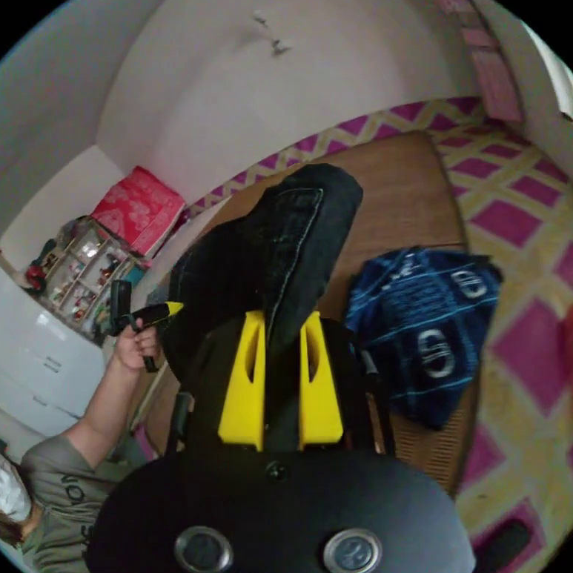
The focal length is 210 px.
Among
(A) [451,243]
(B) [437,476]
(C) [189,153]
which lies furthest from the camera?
(C) [189,153]

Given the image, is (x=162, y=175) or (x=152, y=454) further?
(x=162, y=175)

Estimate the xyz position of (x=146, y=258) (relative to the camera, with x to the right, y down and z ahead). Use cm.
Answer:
(-202.9, -45.8, 268.4)

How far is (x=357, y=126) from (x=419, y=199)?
1.168 m

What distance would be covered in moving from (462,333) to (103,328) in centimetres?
359.7

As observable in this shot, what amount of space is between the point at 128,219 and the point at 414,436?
359.5cm

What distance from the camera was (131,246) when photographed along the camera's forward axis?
8.368 ft

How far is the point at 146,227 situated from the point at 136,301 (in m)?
1.172

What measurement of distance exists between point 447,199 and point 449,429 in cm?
70.6

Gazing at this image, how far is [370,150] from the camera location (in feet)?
4.006

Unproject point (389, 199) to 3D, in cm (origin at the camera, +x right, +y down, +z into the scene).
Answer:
(40.8, -35.9, 75.7)

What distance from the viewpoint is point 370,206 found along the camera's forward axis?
2.602 feet

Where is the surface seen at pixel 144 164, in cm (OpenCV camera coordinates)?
(-214.5, -193.0, 254.7)

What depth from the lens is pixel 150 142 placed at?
2175mm

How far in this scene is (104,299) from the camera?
257.6 centimetres

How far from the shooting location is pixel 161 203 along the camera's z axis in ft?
9.103

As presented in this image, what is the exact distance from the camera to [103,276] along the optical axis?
252.8cm

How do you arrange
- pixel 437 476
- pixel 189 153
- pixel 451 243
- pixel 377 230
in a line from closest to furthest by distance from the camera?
pixel 437 476, pixel 451 243, pixel 377 230, pixel 189 153

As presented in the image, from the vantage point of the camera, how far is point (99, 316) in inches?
95.25

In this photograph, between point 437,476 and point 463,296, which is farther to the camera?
point 463,296

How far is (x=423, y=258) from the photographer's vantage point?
0.447 meters

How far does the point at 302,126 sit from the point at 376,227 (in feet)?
4.857
